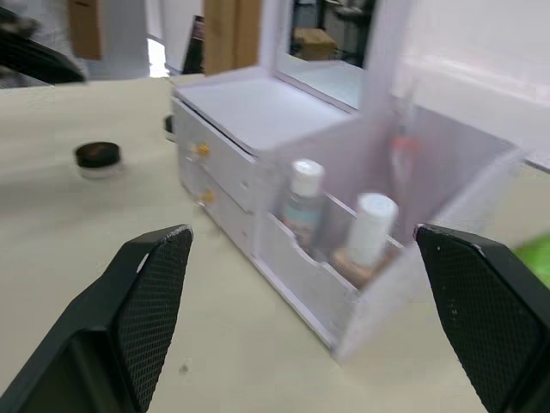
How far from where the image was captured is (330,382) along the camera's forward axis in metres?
0.24

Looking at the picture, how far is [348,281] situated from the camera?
0.763 ft

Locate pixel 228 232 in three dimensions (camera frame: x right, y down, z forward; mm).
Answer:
(-47, 28, 332)

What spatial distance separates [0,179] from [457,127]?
496 mm

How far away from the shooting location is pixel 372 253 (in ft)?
0.72

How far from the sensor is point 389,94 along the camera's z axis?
0.31 meters

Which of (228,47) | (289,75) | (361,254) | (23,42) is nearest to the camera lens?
(361,254)

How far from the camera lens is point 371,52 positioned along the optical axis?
0.903 ft

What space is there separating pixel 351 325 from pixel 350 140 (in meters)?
0.16

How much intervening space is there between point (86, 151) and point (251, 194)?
0.849ft

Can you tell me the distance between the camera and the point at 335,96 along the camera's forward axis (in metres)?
0.34

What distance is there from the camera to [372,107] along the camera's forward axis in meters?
0.30

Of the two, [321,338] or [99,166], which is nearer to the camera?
[321,338]

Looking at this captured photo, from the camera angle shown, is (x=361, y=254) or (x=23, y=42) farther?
(x=23, y=42)

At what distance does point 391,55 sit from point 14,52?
308 millimetres

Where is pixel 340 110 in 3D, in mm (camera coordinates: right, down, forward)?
(64, -92, 329)

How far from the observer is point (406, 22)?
277 mm

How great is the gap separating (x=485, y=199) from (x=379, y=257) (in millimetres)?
117

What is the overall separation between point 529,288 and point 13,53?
35.7 centimetres

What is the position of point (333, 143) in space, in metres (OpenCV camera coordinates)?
(0.050, -0.053, 0.295)

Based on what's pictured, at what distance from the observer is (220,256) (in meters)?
0.33

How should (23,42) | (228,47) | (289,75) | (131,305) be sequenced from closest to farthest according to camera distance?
(131,305), (23,42), (289,75), (228,47)

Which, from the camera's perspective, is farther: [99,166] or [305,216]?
[99,166]
